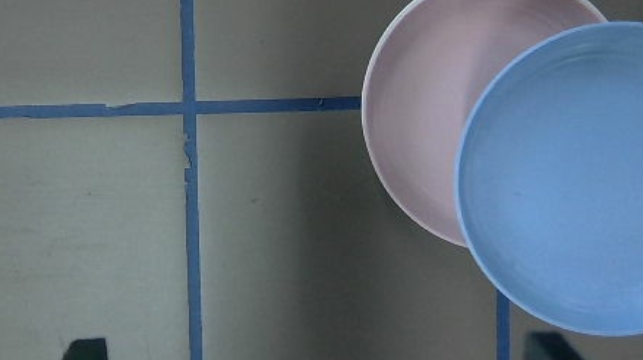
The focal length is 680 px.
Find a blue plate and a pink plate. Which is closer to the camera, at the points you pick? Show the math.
Blue plate: pixel (592, 155), depth ≈ 46.6 cm
Pink plate: pixel (467, 27), depth ≈ 51.4 cm
Depths: 46.6 < 51.4
Closer to the camera: blue plate
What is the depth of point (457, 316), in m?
0.535
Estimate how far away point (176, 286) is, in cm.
53.6
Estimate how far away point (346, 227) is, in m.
0.532
